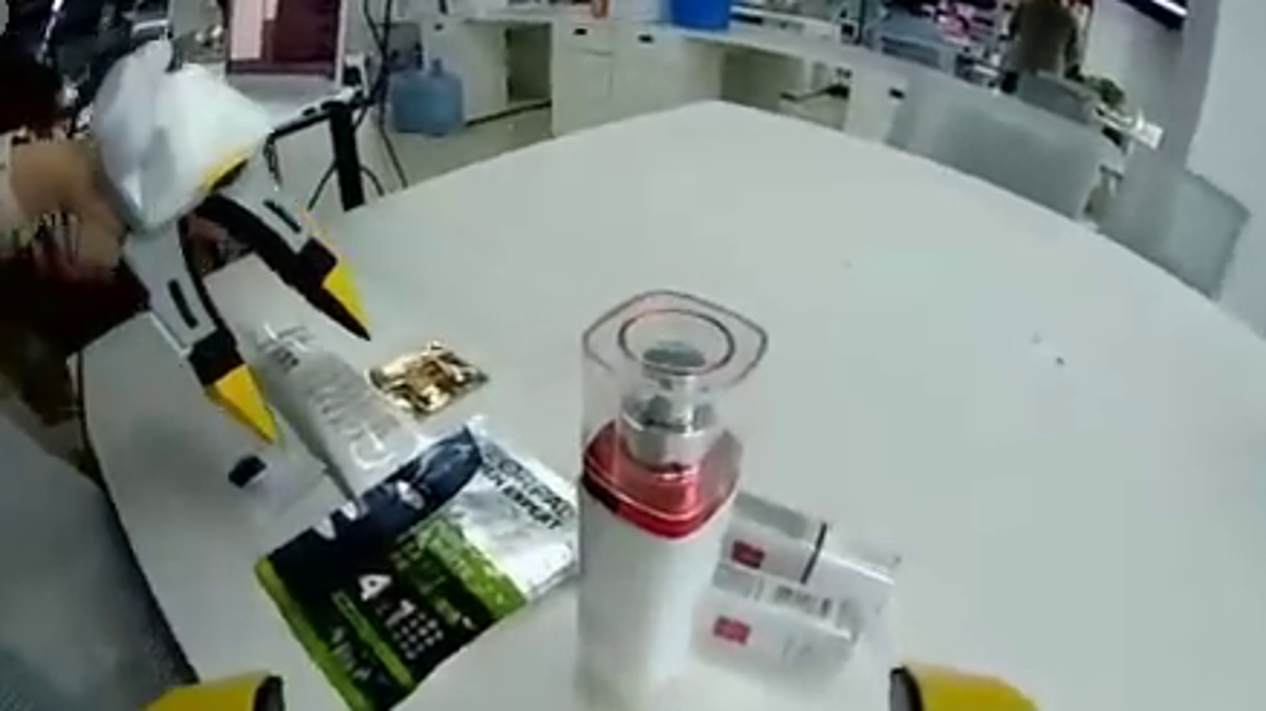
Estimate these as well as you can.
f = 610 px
Prompt: Give your best guess for how wide the bottle at (666,359) is. Give it in cm. Round it.
Response: 4

Prompt: Find which of the monitor at (287,27) and the bottle at (666,359) lies farther from the camera.
Response: monitor

Prompt: From the monitor at (287,27), how far is the bottle at (666,359)? Give it in cm. Round it.
Response: 73

